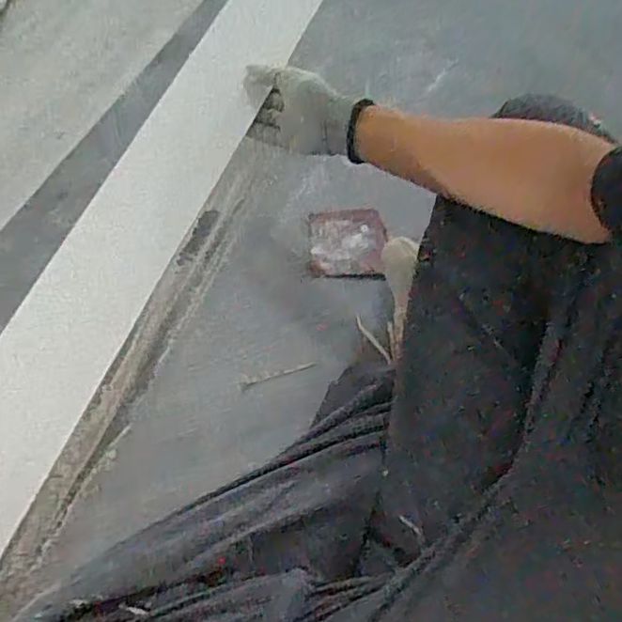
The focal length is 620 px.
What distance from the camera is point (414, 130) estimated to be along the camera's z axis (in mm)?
668

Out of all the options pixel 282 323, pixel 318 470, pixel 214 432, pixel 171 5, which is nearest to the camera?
pixel 318 470

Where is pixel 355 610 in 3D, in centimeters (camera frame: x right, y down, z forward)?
(3.1, 20.6, 42.8)

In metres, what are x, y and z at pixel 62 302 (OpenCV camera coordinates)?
(-0.245, -0.009, 0.614)

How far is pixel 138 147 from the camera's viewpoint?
0.682m

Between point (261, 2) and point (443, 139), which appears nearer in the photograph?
point (443, 139)

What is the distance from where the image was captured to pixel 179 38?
111.0 centimetres

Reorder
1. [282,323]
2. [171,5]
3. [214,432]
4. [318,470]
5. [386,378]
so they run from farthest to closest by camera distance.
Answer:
1. [171,5]
2. [282,323]
3. [214,432]
4. [386,378]
5. [318,470]

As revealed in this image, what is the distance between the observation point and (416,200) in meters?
0.860

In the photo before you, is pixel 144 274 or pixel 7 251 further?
pixel 7 251

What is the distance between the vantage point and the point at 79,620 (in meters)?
0.393

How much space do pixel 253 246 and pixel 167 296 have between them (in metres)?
0.138

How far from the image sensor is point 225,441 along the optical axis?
0.698 meters

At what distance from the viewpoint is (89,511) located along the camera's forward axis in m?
0.648

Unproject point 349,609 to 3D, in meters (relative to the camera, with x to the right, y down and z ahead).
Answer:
(0.027, 0.205, 0.429)

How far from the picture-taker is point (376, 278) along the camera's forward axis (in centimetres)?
81.1

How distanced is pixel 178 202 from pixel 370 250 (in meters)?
0.266

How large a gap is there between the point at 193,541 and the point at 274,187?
55.1 centimetres

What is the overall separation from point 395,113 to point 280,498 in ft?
1.408

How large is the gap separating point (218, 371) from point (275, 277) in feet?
0.515

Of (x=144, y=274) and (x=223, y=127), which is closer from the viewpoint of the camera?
(x=144, y=274)

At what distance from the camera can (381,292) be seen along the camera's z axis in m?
0.798

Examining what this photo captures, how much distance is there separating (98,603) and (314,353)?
1.351 ft
